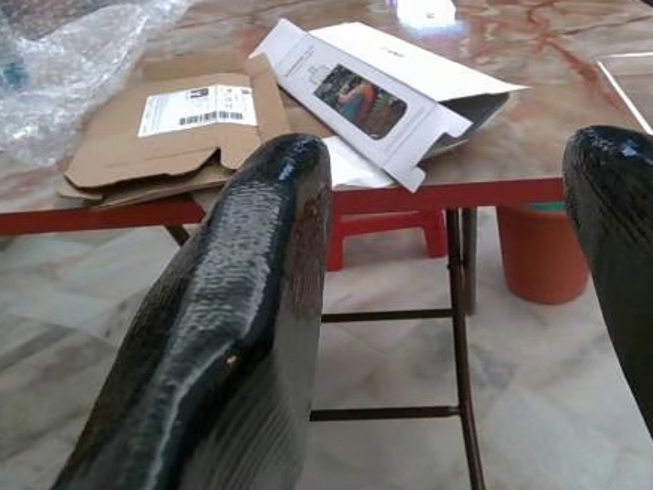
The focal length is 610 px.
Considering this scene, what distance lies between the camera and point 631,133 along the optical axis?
0.079m

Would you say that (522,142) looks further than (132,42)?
No

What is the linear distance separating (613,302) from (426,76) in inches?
14.94

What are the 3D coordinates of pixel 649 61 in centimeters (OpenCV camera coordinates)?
(29.4, -16.7, 52.0)

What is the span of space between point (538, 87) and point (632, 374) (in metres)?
0.471

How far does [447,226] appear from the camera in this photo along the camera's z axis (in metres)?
0.912

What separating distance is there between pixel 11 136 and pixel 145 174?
0.155m

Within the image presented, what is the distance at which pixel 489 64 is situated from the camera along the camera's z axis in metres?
0.567

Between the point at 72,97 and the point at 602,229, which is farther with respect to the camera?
the point at 72,97

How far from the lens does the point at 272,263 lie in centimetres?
6.2

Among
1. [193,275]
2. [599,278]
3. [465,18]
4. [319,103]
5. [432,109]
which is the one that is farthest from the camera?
[465,18]

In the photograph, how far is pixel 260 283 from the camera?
6.0cm

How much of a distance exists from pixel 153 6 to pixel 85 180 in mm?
238

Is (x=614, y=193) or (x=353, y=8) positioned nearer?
(x=614, y=193)

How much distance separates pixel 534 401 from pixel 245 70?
0.822 metres

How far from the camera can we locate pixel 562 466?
3.226ft

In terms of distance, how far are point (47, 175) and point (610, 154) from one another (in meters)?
0.460

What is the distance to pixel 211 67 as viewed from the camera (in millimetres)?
634

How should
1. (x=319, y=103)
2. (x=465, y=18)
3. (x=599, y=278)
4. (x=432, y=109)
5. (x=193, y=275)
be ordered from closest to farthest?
1. (x=193, y=275)
2. (x=599, y=278)
3. (x=432, y=109)
4. (x=319, y=103)
5. (x=465, y=18)

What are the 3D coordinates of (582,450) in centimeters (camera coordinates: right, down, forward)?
(42.6, 34.2, 100.4)

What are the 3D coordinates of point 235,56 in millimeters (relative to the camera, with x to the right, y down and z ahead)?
(-96, -200, 644)

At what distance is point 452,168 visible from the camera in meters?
0.391

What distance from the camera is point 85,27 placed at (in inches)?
22.00
